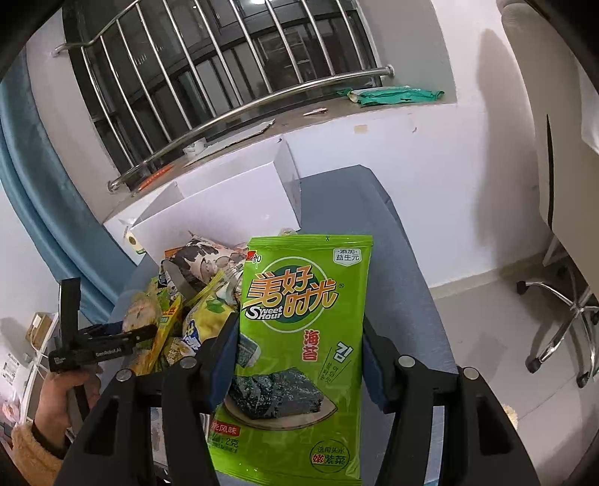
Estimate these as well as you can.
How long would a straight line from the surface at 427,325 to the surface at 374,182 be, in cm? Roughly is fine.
Roughly 33 centimeters.
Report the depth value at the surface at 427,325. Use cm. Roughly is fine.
Roughly 19 centimeters.
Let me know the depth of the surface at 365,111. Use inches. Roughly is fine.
Roughly 16 inches.
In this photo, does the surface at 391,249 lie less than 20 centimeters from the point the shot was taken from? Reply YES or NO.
NO.
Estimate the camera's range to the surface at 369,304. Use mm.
Roughly 226 millimeters.
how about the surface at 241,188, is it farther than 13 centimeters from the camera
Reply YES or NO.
YES.
